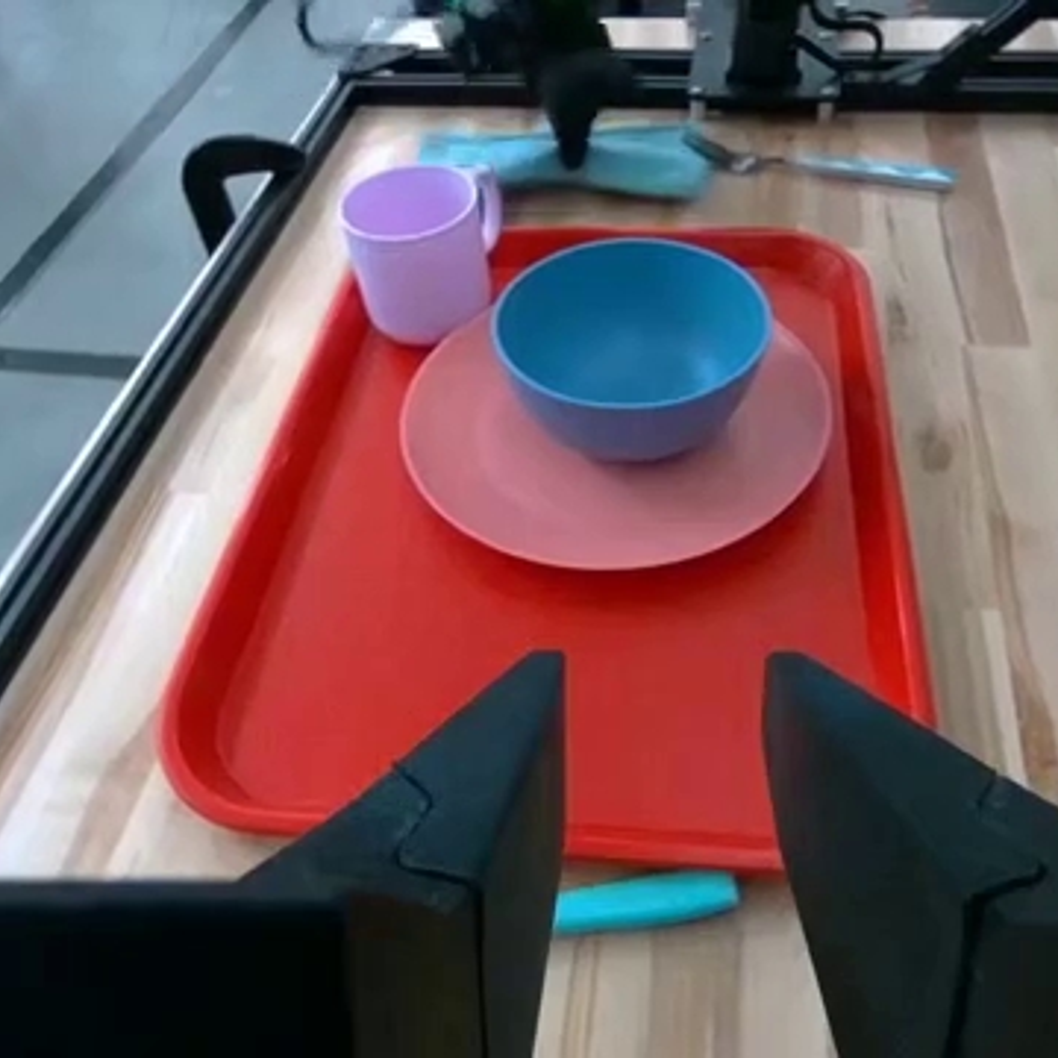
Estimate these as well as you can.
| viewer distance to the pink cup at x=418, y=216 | 61.1 cm |
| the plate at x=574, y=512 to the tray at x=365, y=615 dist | 12.3 cm |
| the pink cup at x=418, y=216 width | 8.2 cm |
